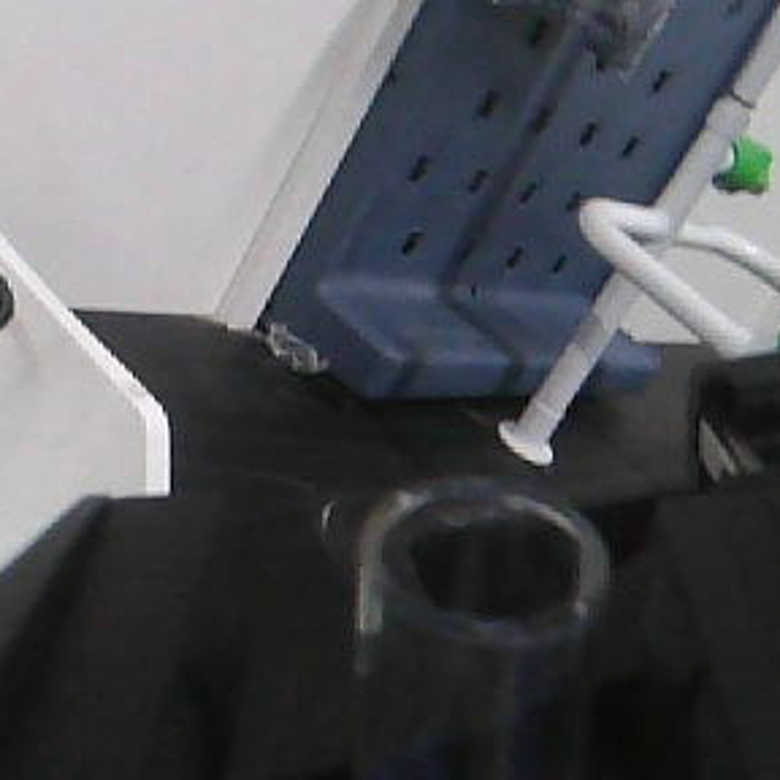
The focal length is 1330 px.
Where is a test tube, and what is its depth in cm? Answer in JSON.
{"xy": [480, 575], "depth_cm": 9.9}
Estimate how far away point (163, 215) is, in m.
0.789
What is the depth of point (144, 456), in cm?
47.0
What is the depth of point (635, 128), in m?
1.045
